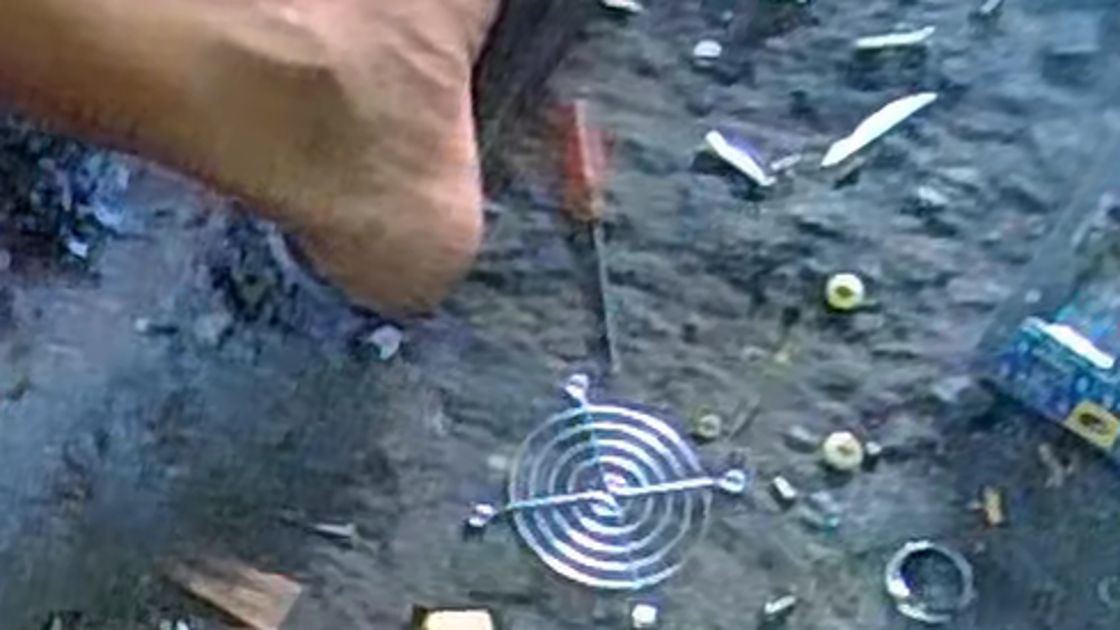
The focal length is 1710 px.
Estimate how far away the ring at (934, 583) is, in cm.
63.2
